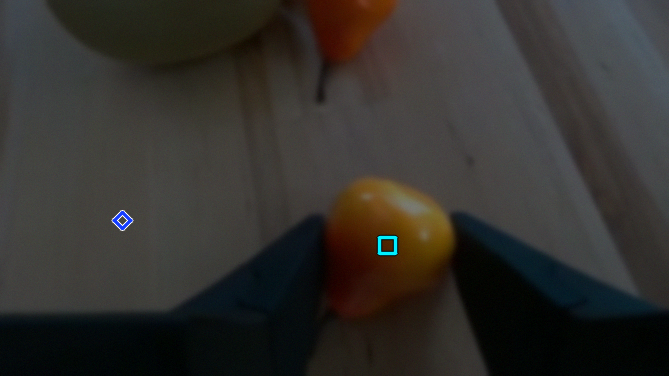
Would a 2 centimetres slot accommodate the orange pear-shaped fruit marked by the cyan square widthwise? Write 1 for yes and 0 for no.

0

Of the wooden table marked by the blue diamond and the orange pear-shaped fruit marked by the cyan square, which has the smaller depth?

The orange pear-shaped fruit

